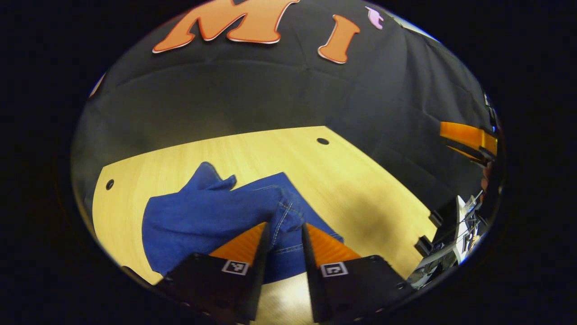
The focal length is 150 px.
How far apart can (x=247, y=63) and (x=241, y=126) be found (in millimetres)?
254

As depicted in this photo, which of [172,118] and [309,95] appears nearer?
[172,118]

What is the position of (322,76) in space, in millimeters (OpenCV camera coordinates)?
(111, -329, 376)

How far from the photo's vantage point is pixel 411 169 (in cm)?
60.2

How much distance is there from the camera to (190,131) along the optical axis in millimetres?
401

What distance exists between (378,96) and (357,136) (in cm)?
28.3

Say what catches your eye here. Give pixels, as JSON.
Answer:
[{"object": "wooden table", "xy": [361, 190]}, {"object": "jeans", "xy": [212, 212]}]

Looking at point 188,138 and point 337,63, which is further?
point 188,138

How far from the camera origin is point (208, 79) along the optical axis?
271mm

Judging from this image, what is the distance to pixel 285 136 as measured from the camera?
0.543m

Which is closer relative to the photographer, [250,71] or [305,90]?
[250,71]

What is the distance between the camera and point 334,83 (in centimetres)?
41.2

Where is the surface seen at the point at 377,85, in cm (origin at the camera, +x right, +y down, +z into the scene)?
(39.9, -41.0, 45.7)

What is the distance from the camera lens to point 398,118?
0.565 metres

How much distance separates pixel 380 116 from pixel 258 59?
0.672 meters

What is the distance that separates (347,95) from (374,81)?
0.547 ft

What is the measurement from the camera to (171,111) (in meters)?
0.301

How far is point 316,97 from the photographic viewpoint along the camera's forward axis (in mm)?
453
